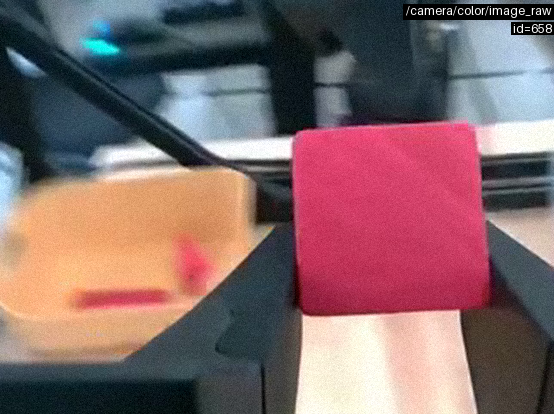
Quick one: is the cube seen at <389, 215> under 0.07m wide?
Yes.
